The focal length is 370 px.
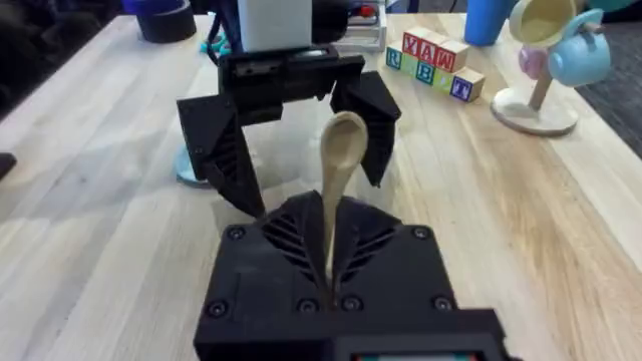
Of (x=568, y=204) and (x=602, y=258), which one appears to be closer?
(x=602, y=258)

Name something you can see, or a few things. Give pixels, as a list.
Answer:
- spoon (339,164)

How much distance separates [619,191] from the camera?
37.4cm

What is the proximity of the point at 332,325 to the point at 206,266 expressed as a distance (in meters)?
0.238

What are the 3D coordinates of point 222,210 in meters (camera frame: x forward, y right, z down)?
(0.359, -0.101, 0.034)

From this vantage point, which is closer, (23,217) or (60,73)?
(23,217)

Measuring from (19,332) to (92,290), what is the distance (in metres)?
0.051

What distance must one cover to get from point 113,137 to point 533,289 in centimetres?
47.1

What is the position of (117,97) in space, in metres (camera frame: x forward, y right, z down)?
(0.512, -0.290, -0.108)

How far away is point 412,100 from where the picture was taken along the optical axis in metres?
0.503

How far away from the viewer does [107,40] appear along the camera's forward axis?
0.650 metres

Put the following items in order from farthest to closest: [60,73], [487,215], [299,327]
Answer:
[60,73], [487,215], [299,327]

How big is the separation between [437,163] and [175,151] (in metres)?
0.300

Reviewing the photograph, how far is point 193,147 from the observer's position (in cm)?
26.1

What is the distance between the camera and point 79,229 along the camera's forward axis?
34.3cm

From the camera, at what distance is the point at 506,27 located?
0.678 m

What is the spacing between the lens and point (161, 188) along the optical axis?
38.3 centimetres

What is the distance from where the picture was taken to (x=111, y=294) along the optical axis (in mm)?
294
